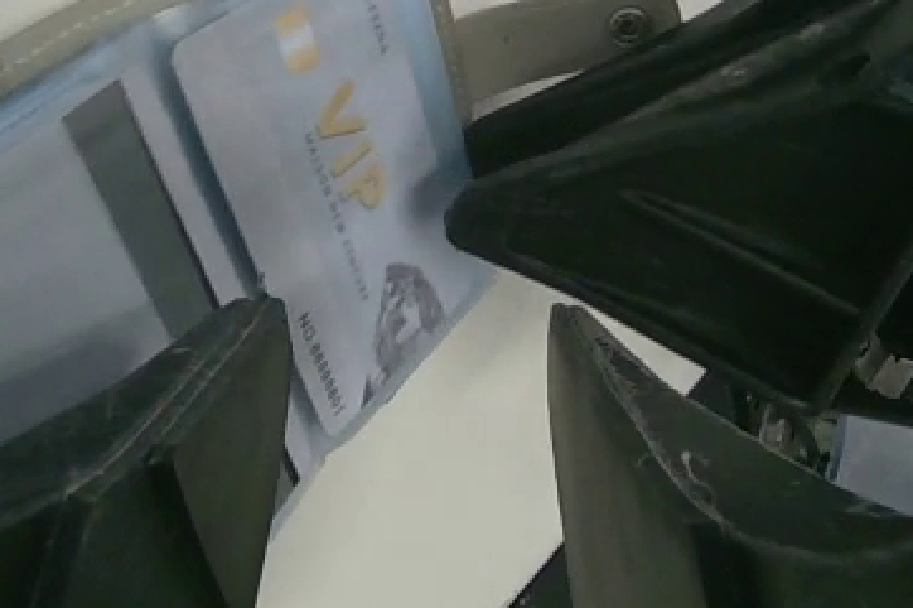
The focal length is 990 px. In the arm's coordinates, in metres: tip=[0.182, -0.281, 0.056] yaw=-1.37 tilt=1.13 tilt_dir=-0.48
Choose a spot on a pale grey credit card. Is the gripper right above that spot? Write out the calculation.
Pale grey credit card: pixel (298, 84)
Where the gripper would land: (244, 282)
Error right in the image ≈ 0.013 m
Error up in the image ≈ 0.035 m
Image right, in the arm's axes = (cos(yaw), sin(yaw)) = (cos(-1.37), sin(-1.37)) = (0.199, -0.980)
Image up, in the arm's axes = (-sin(yaw), cos(yaw)) = (0.980, 0.199)
Move = error right × image right + error up × image up = 0.013 × (0.199, -0.980) + 0.035 × (0.980, 0.199) = (0.037, -0.006) m
Target = tip + move = (0.182, -0.281) + (0.037, -0.006) = (0.219, -0.287) m
Length of the move = √(0.037² + (-0.006)²) = 0.037 m
Lined up (within 0.02 m)? 0.037 ≥ 0.02, so no
